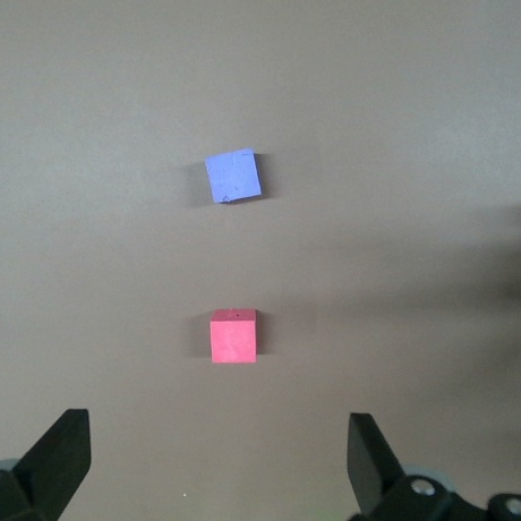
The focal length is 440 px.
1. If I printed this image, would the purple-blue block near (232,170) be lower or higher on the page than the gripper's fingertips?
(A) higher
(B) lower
(A)
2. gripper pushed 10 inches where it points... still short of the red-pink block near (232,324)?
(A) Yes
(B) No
(A)
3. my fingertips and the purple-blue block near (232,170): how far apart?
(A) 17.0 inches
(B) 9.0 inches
(A)
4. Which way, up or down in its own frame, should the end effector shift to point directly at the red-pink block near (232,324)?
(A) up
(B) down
(B)
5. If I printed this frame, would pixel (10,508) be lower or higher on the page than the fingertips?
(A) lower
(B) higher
(A)
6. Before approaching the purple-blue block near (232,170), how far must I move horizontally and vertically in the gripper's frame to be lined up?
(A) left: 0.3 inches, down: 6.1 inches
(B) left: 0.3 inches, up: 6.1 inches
(B)
